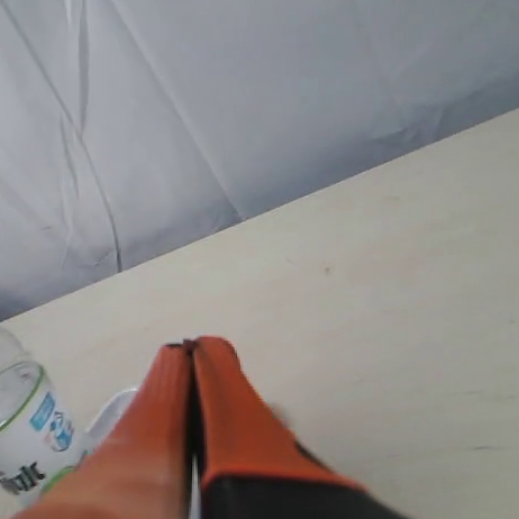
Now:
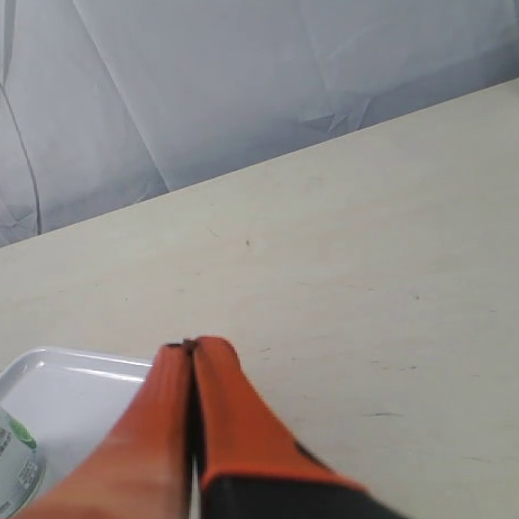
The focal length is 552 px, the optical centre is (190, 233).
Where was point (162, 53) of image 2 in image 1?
[226, 89]
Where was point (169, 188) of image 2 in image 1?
[242, 217]
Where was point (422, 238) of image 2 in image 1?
[517, 256]
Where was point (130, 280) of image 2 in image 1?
[213, 314]
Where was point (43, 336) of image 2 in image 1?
[134, 374]
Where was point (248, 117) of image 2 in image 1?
[317, 141]
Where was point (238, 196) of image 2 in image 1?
[313, 221]
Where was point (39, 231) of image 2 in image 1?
[120, 269]
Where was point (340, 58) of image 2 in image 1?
[408, 74]
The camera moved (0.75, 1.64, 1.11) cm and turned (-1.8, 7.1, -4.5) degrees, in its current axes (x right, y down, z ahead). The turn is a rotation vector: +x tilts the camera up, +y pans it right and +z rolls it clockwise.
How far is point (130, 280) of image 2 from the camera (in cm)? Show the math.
Same point in image 1: (213, 314)
Lens distortion: small
With the camera's turn undone = (213, 314) rotated by (1.8, -7.1, 4.5) degrees = (139, 295)
Disparity in y = 295 − 280 = 15 px
Pixels from centre = 295 − 233 = 62 px
Depth = (focal length × move down − pixels from centre × move ahead) / disparity = (552 × 1.64 − 62 × 1.11) / 15 = (905.28 − 68.82) / 15 = 836.46 / 15 = 55.8 cm
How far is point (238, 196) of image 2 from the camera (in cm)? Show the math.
Same point in image 1: (313, 221)
Lens distortion: small
With the camera's turn undone = (313, 221) rotated by (1.8, -7.1, 4.5) degrees = (244, 211)
Disparity in y = 211 − 196 = 15 px
Pixels from centre = 211 − 233 = -22 px
Depth = (focal length × move down − pixels from centre × move ahead) / disparity = (552 × 1.64 − (-22) × 1.11) / 15 = (905.28 − (-24.42)) / 15 = 929.7 / 15 = 62.0 cm
